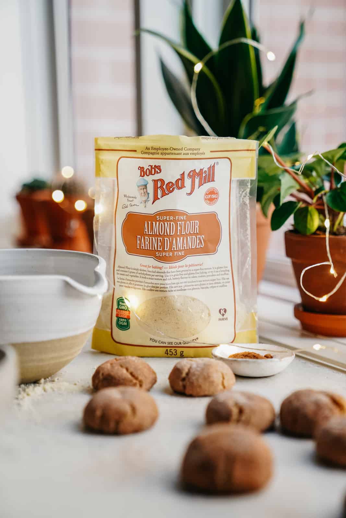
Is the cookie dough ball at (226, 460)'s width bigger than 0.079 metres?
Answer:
No.
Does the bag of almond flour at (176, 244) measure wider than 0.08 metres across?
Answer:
Yes.
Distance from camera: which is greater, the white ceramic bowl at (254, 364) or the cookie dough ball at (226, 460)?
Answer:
white ceramic bowl
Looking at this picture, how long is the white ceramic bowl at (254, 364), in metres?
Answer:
0.069
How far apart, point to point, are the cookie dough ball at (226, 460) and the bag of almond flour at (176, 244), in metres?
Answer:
0.274
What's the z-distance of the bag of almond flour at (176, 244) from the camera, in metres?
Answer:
0.755
